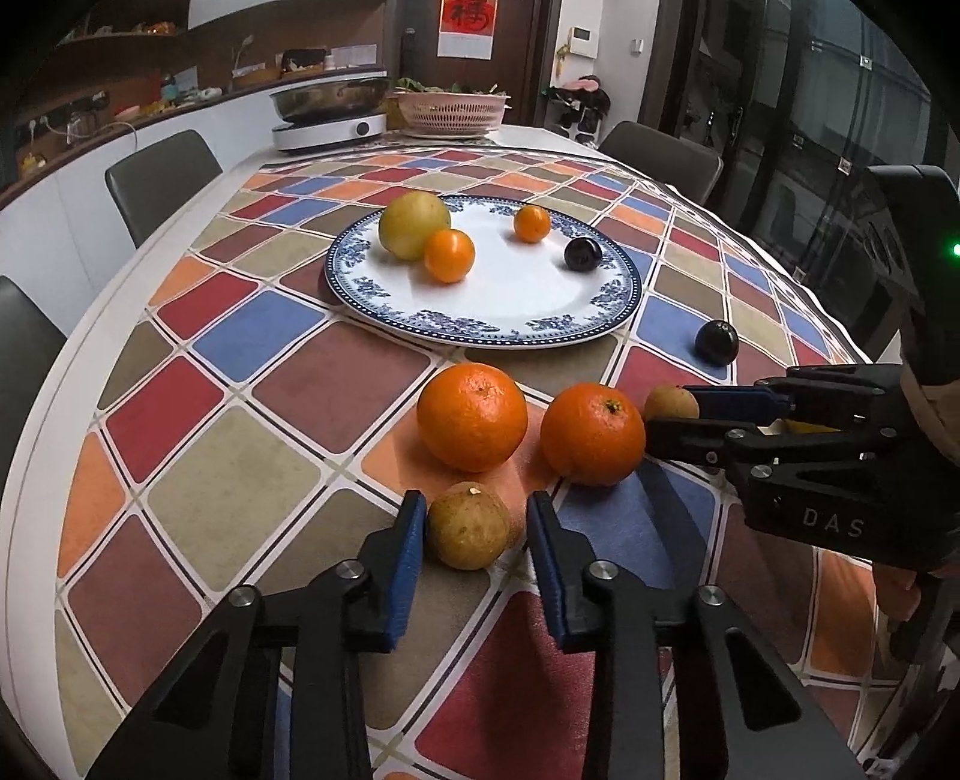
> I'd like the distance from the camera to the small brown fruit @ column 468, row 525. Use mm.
103 millimeters.
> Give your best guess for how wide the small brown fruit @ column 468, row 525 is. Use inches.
1.1 inches.
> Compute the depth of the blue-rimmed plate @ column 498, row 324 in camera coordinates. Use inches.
7.3 inches.
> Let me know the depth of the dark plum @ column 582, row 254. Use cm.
23.5 centimeters.
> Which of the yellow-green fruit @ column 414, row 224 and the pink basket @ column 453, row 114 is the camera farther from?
The pink basket.
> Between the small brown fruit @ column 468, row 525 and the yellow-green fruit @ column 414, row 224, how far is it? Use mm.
186 millimeters.
